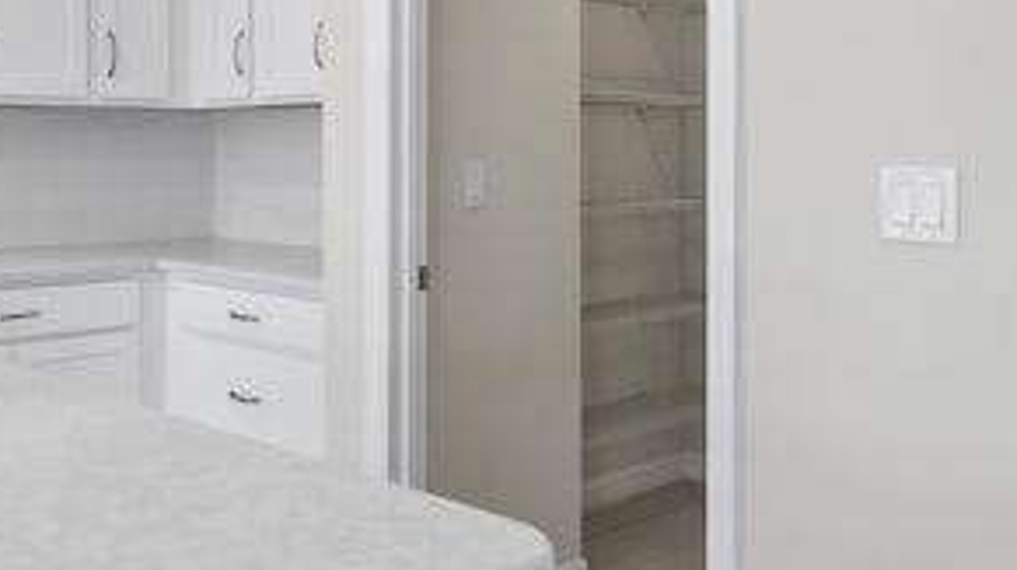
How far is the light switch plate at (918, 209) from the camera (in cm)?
186.2
